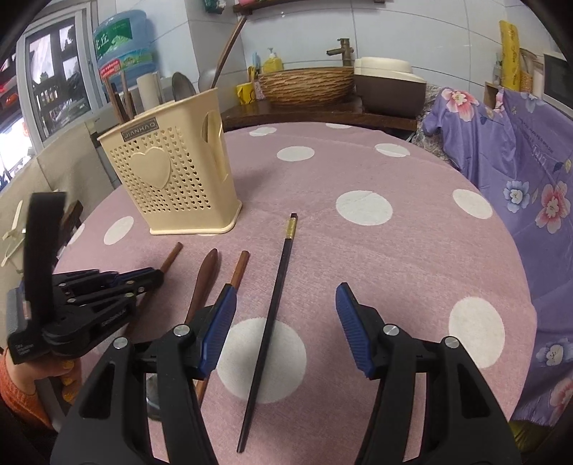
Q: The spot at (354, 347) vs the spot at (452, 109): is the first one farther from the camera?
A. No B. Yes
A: A
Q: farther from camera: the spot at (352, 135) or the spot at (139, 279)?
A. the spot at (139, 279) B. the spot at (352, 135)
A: B
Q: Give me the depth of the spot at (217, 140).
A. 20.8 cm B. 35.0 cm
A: A
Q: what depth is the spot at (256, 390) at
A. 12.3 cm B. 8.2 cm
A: A
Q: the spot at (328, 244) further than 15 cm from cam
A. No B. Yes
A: B
